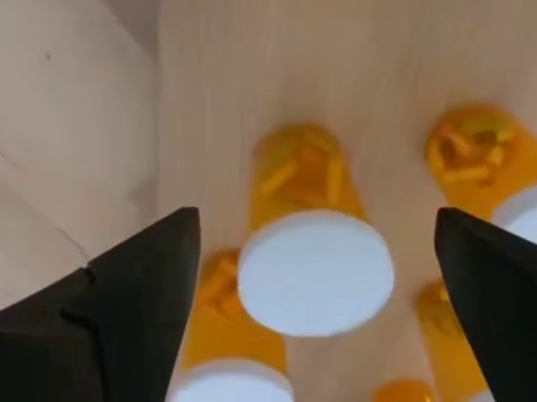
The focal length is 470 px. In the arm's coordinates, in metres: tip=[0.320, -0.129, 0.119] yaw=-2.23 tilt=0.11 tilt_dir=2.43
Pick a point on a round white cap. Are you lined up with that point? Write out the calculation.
Round white cap: at (316, 272)
Spot straight below the gripper: (306, 99)
Offset right in the image ≈ 0.000 m
Offset up in the image ≈ -0.025 m
Image right, in the arm's axes = (cos(yaw), sin(yaw)) = (cos(-2.23), sin(-2.23)) = (-0.612, -0.790)
Image up, in the arm's axes = (-sin(yaw), cos(yaw)) = (0.790, -0.612)
Move = offset right · image right + offset up · image up = 0.000 · (-0.612, -0.790) + (-0.025) · (0.790, -0.612) = (-0.020, 0.015) m
New position = tip + move = (0.320, -0.129) + (-0.020, 0.015) = (0.300, -0.114) m
Distance to move = √((-0.020)² + 0.015²) = 0.025 m
Lined up (within 0.02 m)? 0.025 ≥ 0.02, so no
